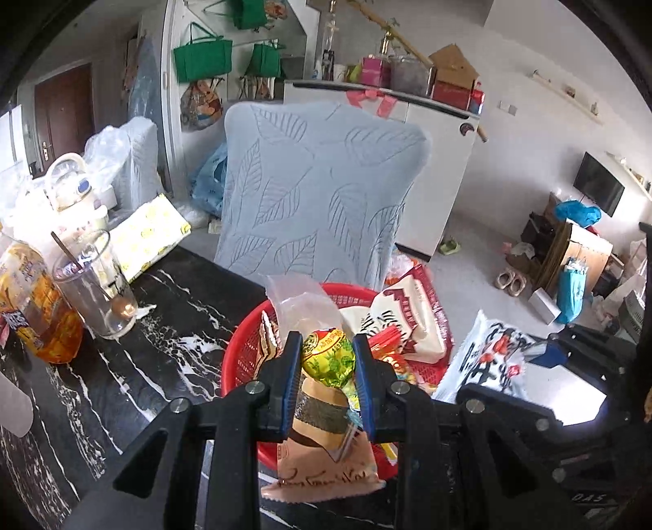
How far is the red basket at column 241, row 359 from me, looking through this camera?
0.18 metres.
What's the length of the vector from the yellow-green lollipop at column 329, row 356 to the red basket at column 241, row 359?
0.10 metres.
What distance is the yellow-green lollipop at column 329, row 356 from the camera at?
0.11 metres.
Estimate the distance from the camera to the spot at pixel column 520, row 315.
1.32 metres.
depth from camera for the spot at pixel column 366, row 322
0.18 metres.
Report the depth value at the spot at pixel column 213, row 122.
1.52 metres.
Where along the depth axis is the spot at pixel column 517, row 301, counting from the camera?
1.42 metres.
